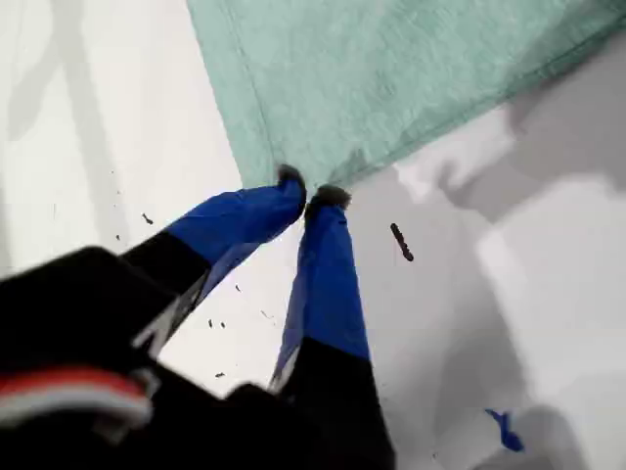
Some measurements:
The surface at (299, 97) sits 21.7 cm from the camera.
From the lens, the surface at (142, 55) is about 28.0 cm away.
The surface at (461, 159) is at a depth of 17.4 cm.
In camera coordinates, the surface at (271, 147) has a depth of 22.8 cm.
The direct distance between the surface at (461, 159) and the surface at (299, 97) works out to 8.1 cm.
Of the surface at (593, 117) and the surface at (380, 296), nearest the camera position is the surface at (593, 117).
